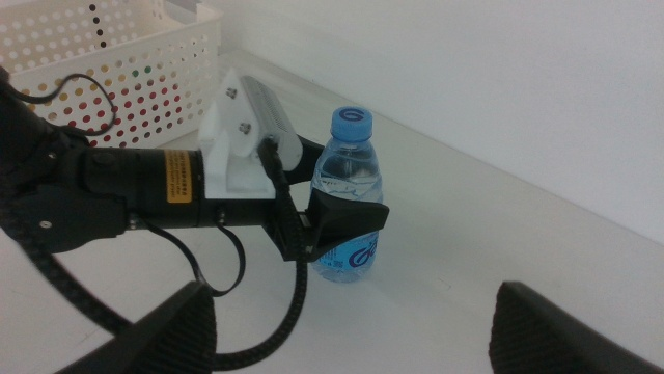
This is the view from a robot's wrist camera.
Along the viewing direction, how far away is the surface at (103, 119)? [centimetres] 50 centimetres.
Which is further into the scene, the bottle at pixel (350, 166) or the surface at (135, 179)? The bottle at pixel (350, 166).
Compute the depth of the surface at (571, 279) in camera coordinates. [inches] 18 inches.
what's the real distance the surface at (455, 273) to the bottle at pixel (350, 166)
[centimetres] 17 centimetres.
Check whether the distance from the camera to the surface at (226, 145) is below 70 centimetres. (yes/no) Yes.
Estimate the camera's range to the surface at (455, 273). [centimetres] 45 centimetres.
